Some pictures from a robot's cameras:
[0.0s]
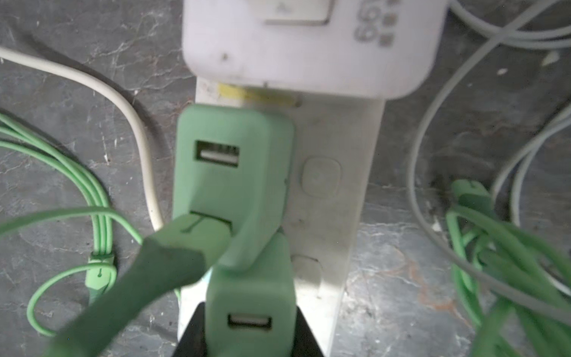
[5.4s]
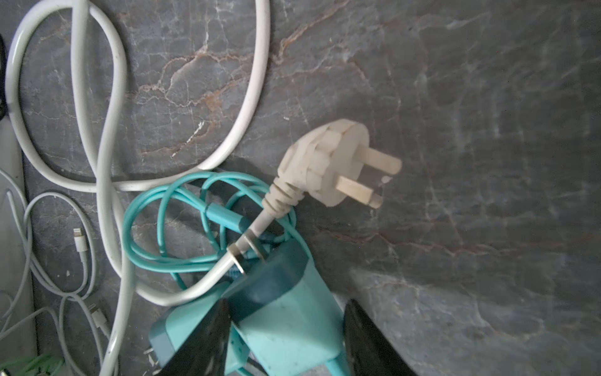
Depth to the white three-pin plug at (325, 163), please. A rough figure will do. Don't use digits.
eight centimetres
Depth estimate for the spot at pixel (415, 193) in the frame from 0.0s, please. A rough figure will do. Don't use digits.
thirteen centimetres
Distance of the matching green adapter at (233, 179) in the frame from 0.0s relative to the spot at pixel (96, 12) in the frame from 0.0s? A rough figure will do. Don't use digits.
fifteen centimetres
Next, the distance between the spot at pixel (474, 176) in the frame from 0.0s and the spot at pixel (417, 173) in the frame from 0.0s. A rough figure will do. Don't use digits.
two centimetres
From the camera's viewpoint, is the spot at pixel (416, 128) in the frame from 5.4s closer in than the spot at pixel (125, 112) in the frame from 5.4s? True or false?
true
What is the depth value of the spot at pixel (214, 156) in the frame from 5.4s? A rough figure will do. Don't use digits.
twelve centimetres
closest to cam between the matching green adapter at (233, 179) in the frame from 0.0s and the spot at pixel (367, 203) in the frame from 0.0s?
the matching green adapter at (233, 179) in the frame from 0.0s
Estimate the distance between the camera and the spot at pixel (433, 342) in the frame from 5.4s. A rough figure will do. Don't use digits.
ten centimetres
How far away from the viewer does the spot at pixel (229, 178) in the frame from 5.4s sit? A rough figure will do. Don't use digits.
twelve centimetres
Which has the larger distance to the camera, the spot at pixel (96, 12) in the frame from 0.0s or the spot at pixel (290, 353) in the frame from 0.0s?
the spot at pixel (96, 12) in the frame from 0.0s
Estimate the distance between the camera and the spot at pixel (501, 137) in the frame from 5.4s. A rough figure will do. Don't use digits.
nine centimetres
